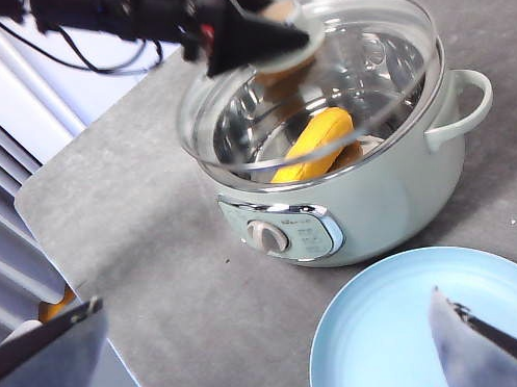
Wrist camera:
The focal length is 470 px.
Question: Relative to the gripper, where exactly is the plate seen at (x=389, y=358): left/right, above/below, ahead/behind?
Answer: Right: 10 cm, then down: 17 cm, then forward: 20 cm.

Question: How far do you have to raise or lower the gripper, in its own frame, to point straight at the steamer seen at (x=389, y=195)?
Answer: Down: 4 cm.

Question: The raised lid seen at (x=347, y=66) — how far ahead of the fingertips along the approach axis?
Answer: 40 cm.

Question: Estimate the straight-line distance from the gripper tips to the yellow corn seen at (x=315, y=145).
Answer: 34 cm.

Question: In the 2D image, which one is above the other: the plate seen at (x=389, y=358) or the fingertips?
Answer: The fingertips.

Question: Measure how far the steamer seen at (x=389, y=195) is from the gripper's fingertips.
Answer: 26 cm.

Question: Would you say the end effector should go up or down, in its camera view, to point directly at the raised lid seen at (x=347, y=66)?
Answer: Up.

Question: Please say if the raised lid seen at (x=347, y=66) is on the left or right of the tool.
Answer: Right.

